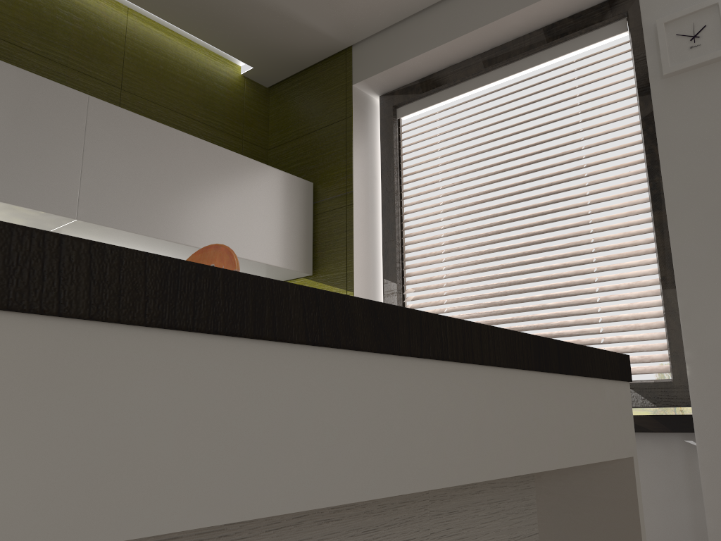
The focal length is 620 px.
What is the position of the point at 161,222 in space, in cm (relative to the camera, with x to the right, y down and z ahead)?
(-70, -17, 220)

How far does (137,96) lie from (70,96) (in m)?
0.61

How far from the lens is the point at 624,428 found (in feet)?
3.87

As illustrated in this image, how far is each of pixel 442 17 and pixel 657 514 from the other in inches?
77.0

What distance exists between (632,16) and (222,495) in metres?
2.28

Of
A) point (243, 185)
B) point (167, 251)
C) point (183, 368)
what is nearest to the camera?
point (183, 368)

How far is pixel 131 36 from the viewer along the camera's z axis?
103 inches

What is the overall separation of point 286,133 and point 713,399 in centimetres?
218

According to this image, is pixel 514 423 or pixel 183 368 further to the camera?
pixel 514 423

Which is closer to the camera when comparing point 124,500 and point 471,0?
point 124,500

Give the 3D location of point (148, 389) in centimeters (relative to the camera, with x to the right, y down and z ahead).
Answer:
(-15, 8, 44)

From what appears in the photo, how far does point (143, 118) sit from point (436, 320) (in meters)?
1.81

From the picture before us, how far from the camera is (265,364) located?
0.53 m

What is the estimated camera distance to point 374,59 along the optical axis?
2.76 m

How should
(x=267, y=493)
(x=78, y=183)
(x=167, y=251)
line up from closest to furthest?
(x=267, y=493) < (x=78, y=183) < (x=167, y=251)

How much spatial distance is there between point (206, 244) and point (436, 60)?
4.03ft

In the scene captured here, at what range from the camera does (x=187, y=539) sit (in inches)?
26.5

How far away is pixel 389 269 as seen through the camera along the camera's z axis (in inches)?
106

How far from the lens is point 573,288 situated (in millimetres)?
11952

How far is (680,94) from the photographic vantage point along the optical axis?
1.78 m

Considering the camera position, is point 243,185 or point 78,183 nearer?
point 78,183

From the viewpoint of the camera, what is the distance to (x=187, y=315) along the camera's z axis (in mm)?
468

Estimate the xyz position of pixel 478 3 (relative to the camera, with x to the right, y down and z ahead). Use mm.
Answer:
(461, -1045, 2441)
